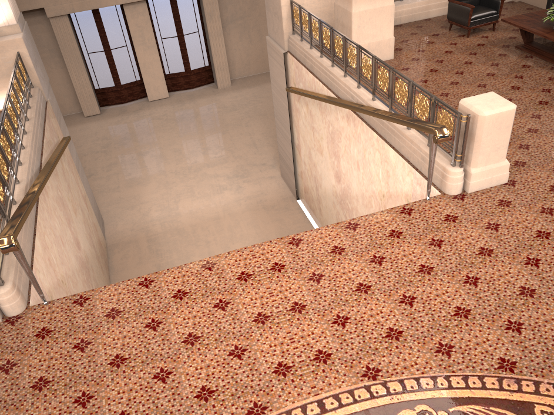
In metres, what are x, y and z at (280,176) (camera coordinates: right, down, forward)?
(0.08, -0.66, 11.61)

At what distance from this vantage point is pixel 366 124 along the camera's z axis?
6.61 metres

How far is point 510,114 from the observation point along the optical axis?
4.82 m

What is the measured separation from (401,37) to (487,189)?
15.7 ft

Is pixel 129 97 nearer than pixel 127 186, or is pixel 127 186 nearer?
pixel 127 186

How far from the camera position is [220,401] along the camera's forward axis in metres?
3.40

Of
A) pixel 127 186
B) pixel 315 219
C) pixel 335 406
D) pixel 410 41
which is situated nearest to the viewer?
pixel 335 406

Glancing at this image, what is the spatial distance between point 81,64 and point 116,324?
40.4 feet

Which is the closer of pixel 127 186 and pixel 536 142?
pixel 536 142

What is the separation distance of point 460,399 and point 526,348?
26.2 inches

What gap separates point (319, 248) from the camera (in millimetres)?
4677

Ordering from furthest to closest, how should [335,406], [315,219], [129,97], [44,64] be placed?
1. [129,97]
2. [44,64]
3. [315,219]
4. [335,406]

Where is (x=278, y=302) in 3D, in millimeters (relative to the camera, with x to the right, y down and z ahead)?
(14, 768, 4153)

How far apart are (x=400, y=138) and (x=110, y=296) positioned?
3.51 meters

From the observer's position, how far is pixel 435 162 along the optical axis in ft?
17.3

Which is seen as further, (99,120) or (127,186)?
(99,120)

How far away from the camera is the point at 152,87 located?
618 inches

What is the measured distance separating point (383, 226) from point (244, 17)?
1266 centimetres

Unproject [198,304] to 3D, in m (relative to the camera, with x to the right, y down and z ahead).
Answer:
(-0.65, 0.80, 4.22)

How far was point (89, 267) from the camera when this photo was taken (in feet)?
25.0

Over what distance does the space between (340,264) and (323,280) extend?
25cm

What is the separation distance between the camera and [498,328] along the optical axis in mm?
3697

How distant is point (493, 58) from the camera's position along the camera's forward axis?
7943mm
